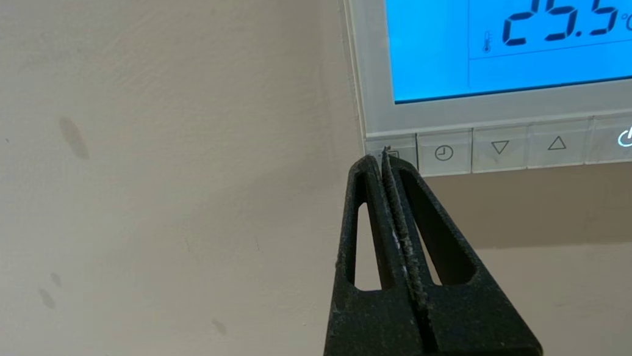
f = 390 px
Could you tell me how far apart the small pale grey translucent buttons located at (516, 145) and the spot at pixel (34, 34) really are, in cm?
Close to 15.6cm.
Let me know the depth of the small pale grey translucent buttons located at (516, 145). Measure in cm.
Close to 10.9cm.
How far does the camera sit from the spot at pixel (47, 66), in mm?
It's roughly 138mm from the lens.
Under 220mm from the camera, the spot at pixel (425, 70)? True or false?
true
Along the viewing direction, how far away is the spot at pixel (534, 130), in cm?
Roughly 10.6cm.
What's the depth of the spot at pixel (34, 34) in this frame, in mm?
It's about 133mm away.
